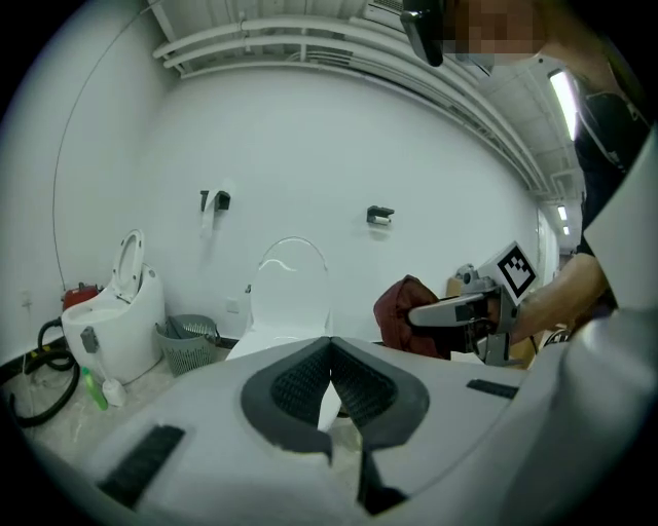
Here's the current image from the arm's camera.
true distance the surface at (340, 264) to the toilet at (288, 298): 498 mm
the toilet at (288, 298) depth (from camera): 672 mm
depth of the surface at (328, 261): 1055 mm
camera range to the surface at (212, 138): 843 mm
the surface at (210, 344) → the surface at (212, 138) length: 1433 mm
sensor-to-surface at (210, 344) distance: 661 mm
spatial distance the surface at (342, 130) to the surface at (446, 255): 1384 mm
